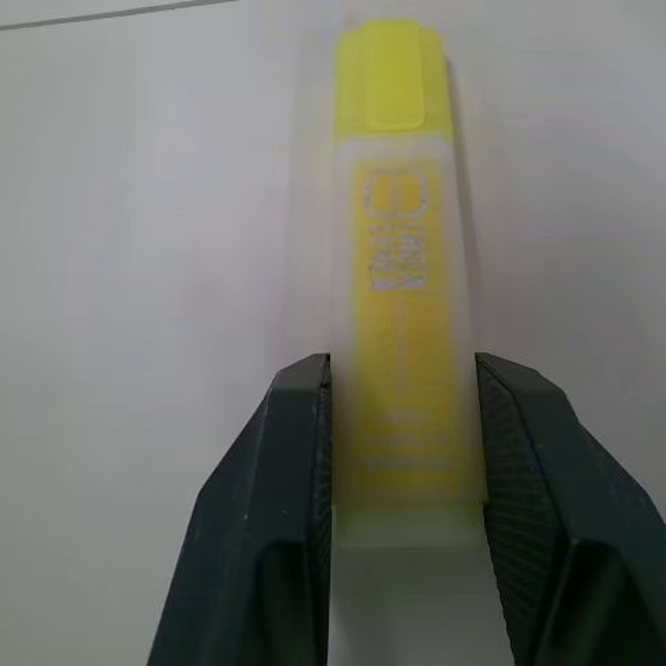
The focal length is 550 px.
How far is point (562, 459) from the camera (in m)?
0.064
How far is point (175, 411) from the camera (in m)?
0.104
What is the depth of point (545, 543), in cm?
6.1
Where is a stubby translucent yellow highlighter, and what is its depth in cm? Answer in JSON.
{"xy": [410, 465], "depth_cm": 8.0}
